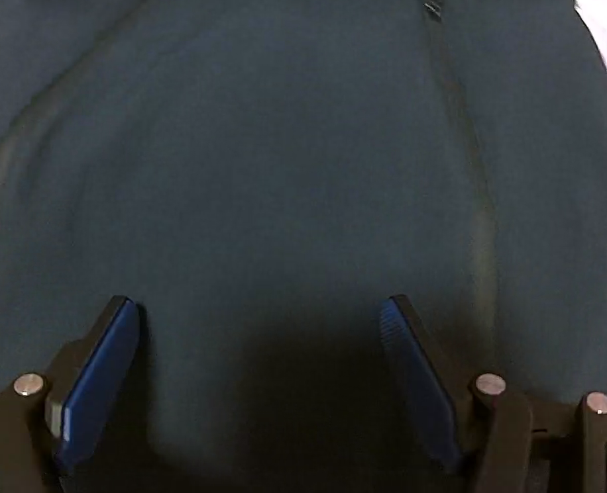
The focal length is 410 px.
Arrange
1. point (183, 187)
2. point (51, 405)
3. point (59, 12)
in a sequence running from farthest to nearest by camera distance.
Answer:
point (59, 12), point (183, 187), point (51, 405)

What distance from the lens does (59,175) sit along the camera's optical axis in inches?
4.68

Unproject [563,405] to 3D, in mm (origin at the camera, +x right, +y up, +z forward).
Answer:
(60, -38, 74)

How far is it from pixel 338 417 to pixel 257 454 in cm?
2.4

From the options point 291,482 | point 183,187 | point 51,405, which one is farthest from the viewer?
point 183,187

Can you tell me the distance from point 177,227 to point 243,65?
71 millimetres

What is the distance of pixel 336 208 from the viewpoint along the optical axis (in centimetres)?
12.0

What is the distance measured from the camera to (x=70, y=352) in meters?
0.08

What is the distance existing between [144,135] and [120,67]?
4.4 centimetres

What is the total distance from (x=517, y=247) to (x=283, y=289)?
73 millimetres

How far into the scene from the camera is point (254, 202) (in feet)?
0.39

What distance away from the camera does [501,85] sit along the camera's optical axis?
0.14m

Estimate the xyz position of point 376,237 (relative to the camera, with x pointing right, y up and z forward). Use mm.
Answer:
(21, 2, 116)

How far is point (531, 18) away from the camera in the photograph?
0.17 m

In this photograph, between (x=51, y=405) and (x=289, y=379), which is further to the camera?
(x=289, y=379)

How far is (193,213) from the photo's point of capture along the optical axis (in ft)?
0.39

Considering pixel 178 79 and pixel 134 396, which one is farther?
pixel 178 79

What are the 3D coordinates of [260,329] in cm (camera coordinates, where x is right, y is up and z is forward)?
(-1.1, -2.3, 10.9)

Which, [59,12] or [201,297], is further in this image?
[59,12]

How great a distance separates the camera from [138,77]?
13.8cm

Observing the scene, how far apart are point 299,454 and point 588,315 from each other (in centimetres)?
9.5

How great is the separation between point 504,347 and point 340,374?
4.8 centimetres

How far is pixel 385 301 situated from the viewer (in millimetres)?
110
